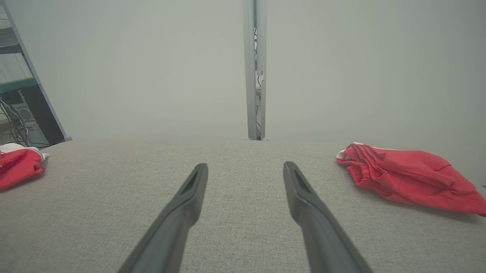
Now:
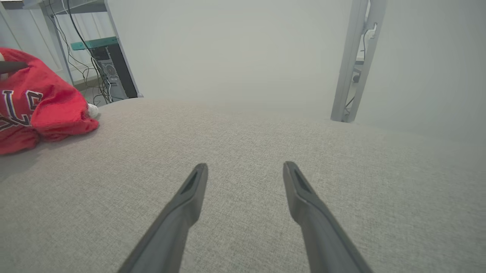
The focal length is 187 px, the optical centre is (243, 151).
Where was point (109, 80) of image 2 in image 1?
[24, 125]
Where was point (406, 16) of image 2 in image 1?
[279, 66]
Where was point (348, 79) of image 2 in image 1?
[253, 105]
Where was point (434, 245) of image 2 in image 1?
[275, 192]
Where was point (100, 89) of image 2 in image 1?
[12, 136]
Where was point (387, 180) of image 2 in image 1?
[260, 168]
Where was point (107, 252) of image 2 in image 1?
[90, 241]
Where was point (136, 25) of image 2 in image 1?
[60, 72]
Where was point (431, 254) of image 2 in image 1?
[272, 196]
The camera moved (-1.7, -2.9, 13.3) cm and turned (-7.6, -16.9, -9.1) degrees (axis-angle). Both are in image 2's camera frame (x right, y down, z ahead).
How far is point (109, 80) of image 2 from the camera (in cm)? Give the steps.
In image 1: (24, 125)
Lens distortion: too large to triangulate
Depth ≈ 136.8 cm
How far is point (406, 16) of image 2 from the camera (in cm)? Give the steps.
In image 1: (279, 66)
Lens distortion: too large to triangulate
Depth ≈ 39.4 cm
